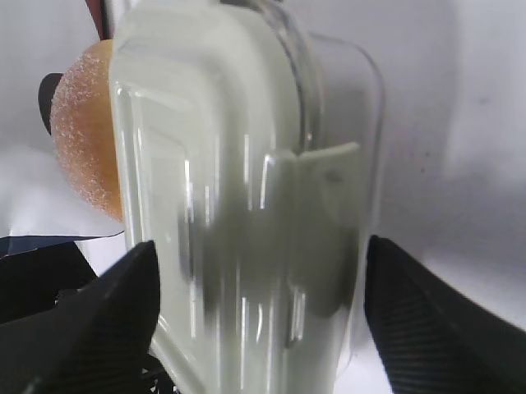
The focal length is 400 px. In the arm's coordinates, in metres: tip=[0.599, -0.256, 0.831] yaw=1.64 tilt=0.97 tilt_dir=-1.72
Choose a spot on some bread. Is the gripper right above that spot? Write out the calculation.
Bread: at (80, 108)
Spot straight below the gripper: (261, 266)
Error right in the picture ≈ -0.158 m
Error up in the picture ≈ 0.038 m
Picture right, in the arm's axes = (cos(yaw), sin(yaw)) = (cos(1.64), sin(1.64)) = (-0.069, 0.998)
Picture up, in the arm's axes = (-sin(yaw), cos(yaw)) = (-0.998, -0.069)
Move = error right × picture right + error up × picture up = -0.158 × (-0.069, 0.998) + 0.038 × (-0.998, -0.069) = (-0.027, -0.160) m
New position = tip + move = (0.599, -0.256) + (-0.027, -0.160) = (0.572, -0.416) m
Length of the move = √((-0.027)² + (-0.160)²) = 0.162 m
Lined up (within 0.02 m)? 0.162 ≥ 0.02, so no
